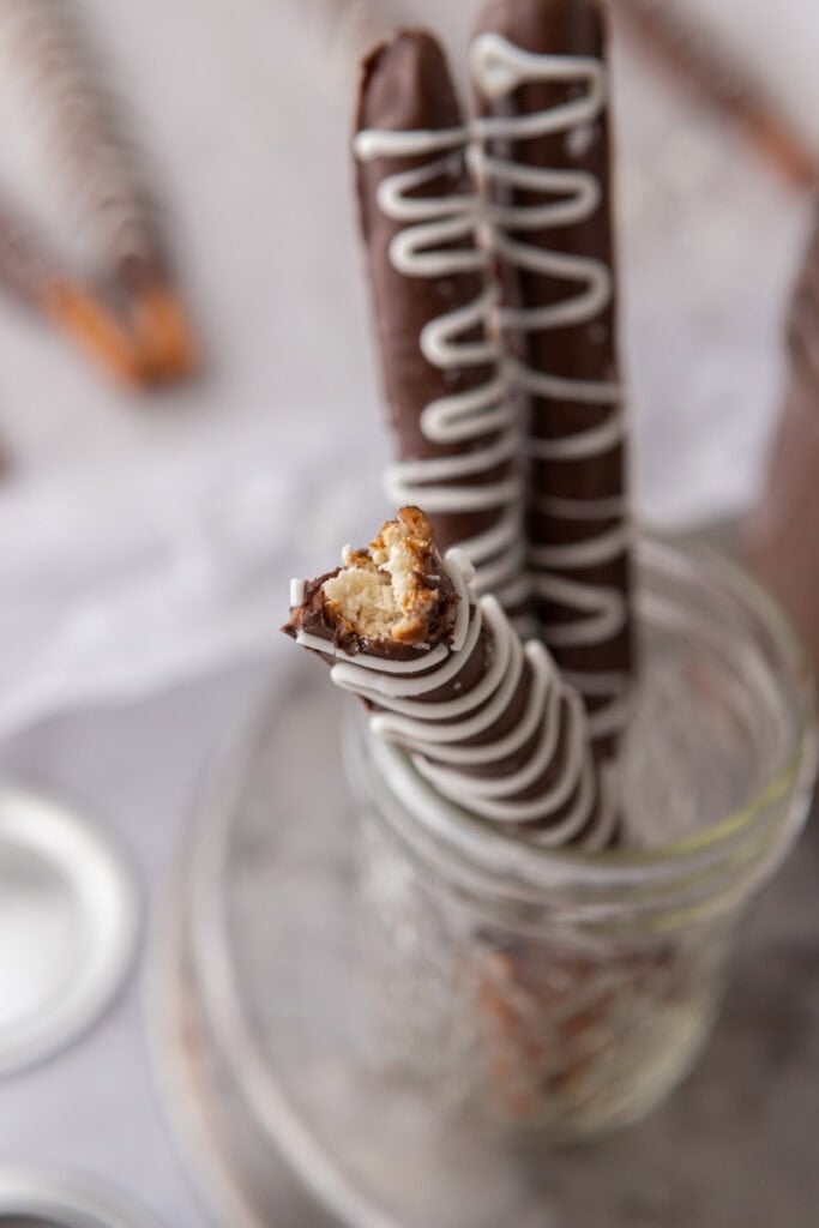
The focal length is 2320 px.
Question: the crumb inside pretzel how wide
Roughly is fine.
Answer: Around 14 mm.

